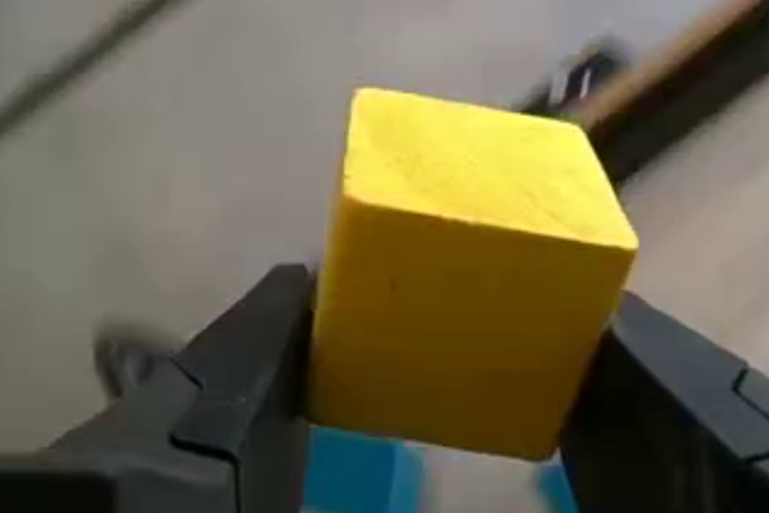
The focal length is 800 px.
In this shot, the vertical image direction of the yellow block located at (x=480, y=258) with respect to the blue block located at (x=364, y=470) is up.
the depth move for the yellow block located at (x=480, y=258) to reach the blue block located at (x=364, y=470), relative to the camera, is farther
